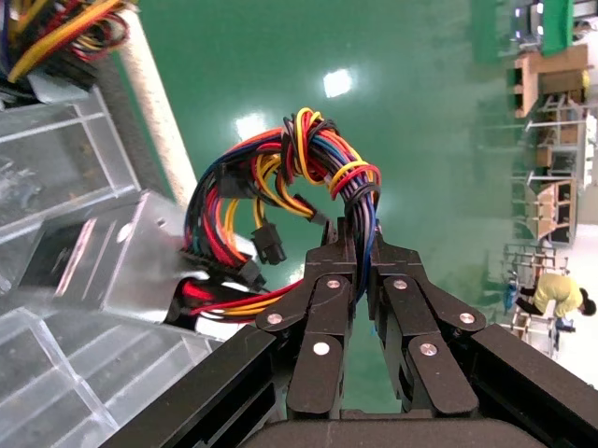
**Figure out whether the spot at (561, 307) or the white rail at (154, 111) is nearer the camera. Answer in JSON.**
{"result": "white rail at (154, 111)"}

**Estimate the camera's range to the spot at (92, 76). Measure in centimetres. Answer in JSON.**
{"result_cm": 26.6}

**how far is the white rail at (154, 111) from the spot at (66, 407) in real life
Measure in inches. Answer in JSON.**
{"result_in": 11.7}

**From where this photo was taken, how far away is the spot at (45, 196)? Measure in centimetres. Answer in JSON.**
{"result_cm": 38.7}

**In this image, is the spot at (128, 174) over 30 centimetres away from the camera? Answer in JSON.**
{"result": true}

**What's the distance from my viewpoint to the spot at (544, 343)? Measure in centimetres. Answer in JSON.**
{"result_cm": 499.7}

